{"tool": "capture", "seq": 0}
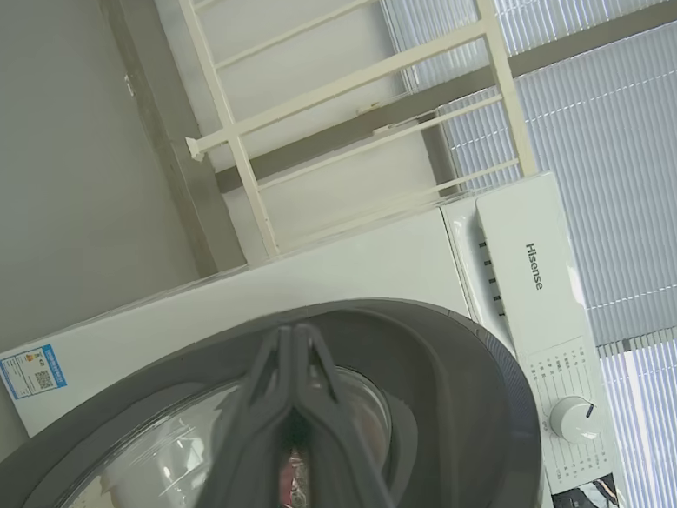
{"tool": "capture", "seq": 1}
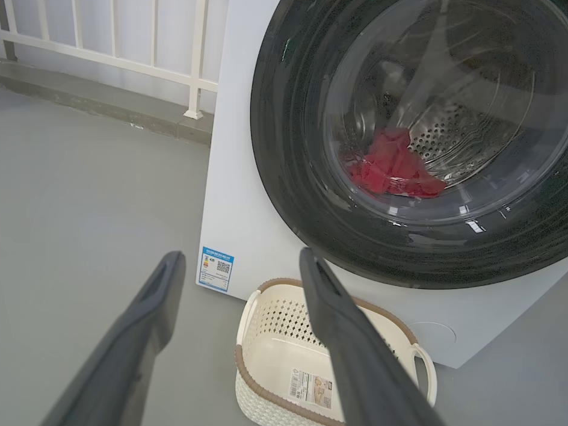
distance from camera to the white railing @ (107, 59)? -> About 103.7 cm.
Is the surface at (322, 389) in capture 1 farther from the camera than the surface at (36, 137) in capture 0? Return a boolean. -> False
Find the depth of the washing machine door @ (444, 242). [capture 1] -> About 44.2 cm.
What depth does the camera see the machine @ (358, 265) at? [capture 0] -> About 47.5 cm.
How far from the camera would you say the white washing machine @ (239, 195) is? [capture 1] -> About 47.3 cm.
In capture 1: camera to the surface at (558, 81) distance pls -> About 34.8 cm.
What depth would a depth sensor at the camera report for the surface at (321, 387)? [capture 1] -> About 52.5 cm.
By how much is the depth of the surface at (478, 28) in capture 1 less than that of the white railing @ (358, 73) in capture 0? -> 74.6 cm.
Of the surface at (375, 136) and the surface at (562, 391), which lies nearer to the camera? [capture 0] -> The surface at (562, 391).
